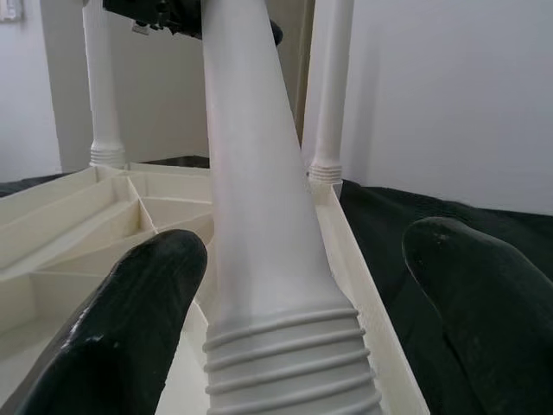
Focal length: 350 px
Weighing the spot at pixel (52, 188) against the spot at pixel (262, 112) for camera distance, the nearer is the spot at pixel (262, 112).
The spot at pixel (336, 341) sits nine centimetres from the camera.
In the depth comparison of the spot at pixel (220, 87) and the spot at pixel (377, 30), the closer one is the spot at pixel (220, 87).
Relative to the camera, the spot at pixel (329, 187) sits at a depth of fifty centimetres.
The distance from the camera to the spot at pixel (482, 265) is seven centimetres.
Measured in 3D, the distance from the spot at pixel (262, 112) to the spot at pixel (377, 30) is fifty-one centimetres.
